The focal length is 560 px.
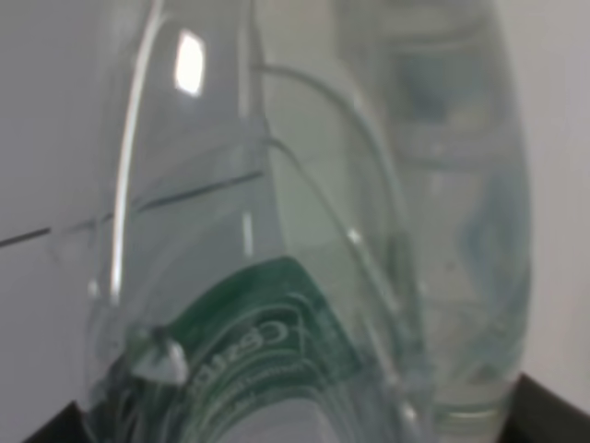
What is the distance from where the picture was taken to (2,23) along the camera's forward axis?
0.972 ft

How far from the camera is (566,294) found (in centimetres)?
31.7

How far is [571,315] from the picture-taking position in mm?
314

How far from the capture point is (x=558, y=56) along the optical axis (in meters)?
0.289

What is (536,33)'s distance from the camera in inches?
11.73

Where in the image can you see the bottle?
(304, 231)

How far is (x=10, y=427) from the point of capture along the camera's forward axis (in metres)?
0.339

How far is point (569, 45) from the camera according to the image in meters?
0.280
